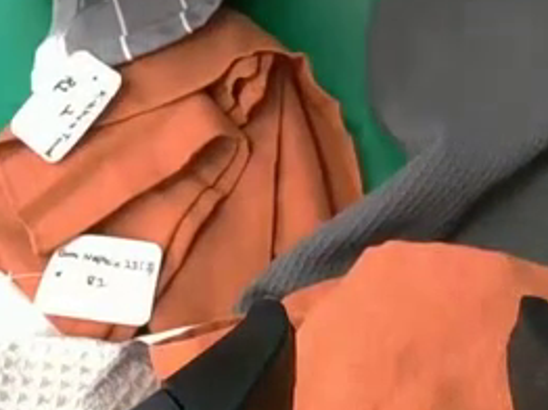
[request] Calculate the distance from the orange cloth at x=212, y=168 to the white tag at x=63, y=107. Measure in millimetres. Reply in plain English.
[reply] The orange cloth at x=212, y=168 and the white tag at x=63, y=107 sit about 77 mm from each other.
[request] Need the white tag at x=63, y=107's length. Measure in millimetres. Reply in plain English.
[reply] A ruler laid along the white tag at x=63, y=107 would read about 50 mm.
